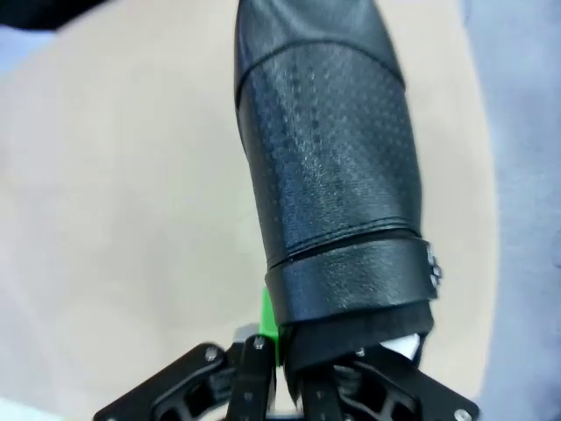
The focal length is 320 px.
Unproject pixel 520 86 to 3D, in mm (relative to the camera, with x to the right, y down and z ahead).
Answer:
(1049, -566, 1021)

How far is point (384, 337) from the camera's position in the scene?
3.32 inches

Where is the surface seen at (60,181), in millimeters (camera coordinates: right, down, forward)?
(-263, -41, 315)

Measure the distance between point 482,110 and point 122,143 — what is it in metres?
0.38

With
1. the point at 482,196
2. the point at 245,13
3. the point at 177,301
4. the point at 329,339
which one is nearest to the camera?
the point at 329,339

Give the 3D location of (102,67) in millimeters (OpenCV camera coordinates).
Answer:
(-196, -164, 285)

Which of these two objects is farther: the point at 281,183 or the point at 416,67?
the point at 416,67

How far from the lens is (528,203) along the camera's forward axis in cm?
111.3

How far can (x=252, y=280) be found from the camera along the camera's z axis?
0.32m

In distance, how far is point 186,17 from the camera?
270mm

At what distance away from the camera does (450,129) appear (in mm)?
277

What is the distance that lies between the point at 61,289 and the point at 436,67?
51.5 centimetres

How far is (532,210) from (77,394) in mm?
1674

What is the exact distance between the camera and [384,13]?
10.16 inches

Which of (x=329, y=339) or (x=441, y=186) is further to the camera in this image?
(x=441, y=186)

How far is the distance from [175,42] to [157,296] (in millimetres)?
274

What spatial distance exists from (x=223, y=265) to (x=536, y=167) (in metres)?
1.45

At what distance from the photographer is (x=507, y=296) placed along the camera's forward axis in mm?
1200

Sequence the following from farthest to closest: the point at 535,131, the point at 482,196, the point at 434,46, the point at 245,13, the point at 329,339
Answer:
the point at 535,131 > the point at 482,196 > the point at 434,46 > the point at 245,13 > the point at 329,339

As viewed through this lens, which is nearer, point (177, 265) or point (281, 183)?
point (281, 183)

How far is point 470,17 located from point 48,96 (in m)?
1.46

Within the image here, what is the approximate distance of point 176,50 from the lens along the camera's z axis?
0.913 ft

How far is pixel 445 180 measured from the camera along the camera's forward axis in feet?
0.94
